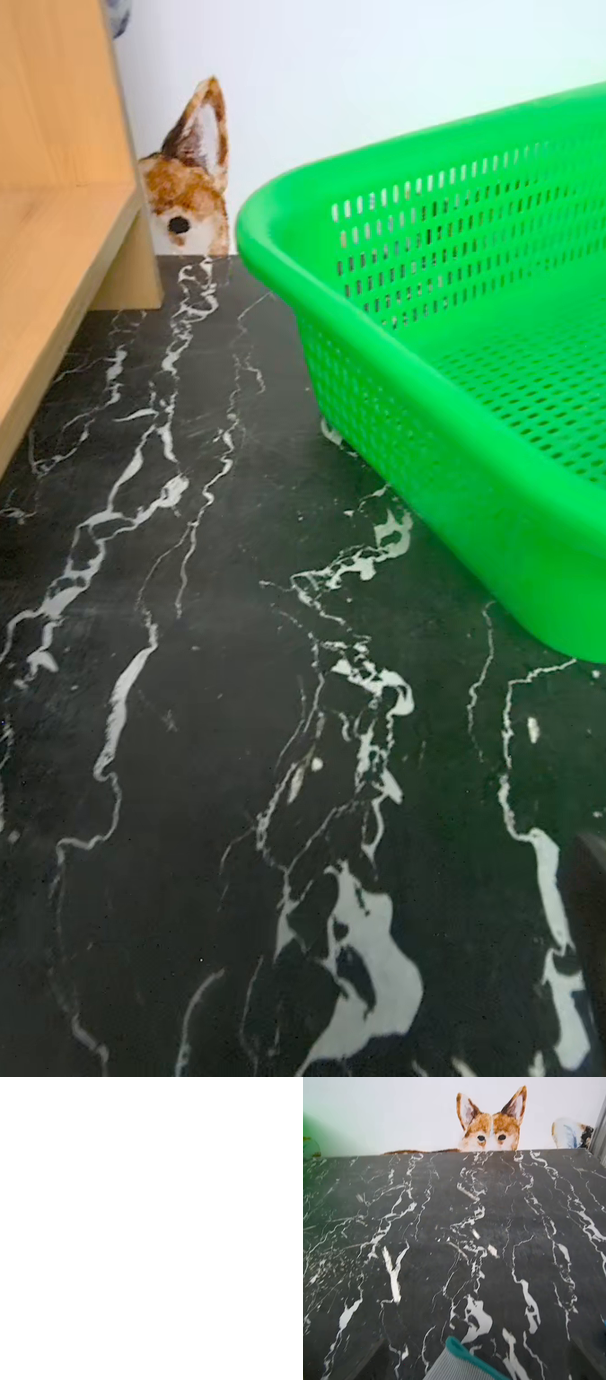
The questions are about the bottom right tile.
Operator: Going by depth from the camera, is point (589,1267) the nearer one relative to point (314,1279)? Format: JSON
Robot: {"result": true}
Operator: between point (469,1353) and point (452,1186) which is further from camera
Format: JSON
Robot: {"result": "point (452,1186)"}
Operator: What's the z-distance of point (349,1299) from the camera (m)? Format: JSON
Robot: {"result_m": 0.218}
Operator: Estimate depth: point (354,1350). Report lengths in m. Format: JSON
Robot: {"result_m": 0.180}
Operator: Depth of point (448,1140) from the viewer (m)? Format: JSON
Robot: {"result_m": 0.476}
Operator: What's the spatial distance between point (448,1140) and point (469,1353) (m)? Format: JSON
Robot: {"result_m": 0.431}
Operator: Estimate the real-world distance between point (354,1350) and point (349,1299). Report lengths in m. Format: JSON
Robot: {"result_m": 0.053}
